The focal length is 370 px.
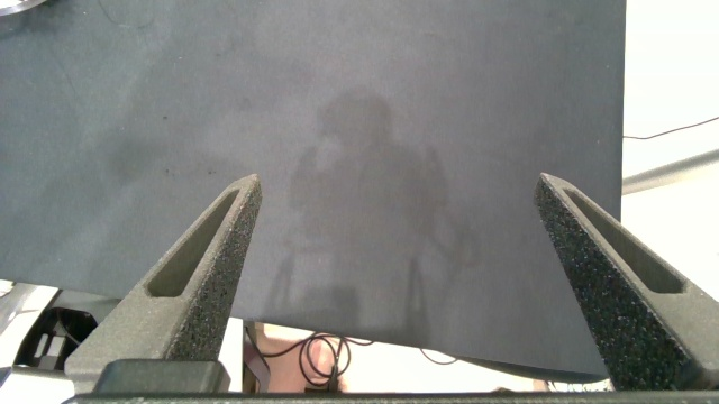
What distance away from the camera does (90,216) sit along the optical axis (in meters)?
0.28

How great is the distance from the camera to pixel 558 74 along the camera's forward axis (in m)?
0.35

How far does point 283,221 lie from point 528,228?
210 millimetres

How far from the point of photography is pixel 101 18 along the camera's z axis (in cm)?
30.2

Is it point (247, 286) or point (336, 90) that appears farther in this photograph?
point (336, 90)

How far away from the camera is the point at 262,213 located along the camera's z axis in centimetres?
29.2

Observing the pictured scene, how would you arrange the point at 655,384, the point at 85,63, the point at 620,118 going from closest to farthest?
the point at 655,384 < the point at 85,63 < the point at 620,118

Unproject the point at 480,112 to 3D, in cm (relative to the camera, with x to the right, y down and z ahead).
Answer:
(10.5, -8.2, 33.1)

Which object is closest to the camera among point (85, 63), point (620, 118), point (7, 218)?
point (7, 218)

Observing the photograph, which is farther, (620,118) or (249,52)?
(620,118)

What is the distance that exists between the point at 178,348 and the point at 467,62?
339mm

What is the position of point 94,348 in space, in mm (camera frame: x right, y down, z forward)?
(-49, 27, 66)

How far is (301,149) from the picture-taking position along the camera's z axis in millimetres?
305

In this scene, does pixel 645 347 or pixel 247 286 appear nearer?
pixel 645 347

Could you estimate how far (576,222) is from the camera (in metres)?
0.10

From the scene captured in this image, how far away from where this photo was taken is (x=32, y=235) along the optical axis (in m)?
0.27

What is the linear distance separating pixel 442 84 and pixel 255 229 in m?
0.21

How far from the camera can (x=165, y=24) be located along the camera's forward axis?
308mm

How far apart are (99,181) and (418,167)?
25.5 centimetres

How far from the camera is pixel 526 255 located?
0.32 m

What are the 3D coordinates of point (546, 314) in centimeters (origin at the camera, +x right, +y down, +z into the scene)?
(15.4, 9.5, 30.8)

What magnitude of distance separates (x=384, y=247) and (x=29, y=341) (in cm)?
78.2
